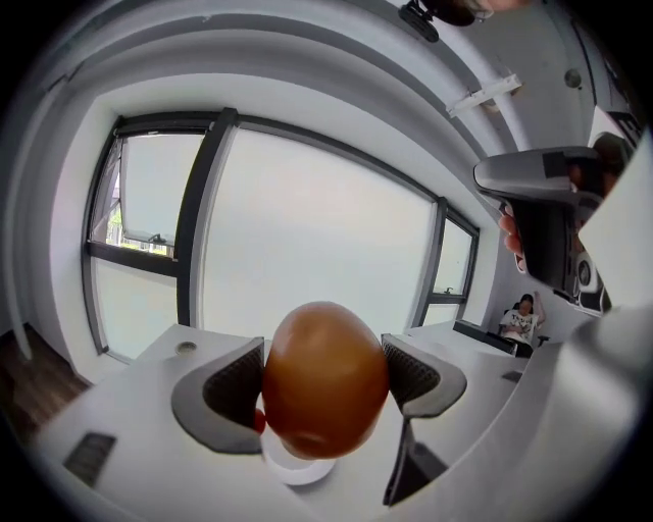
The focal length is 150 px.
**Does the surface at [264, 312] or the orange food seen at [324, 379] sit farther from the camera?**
The surface at [264, 312]

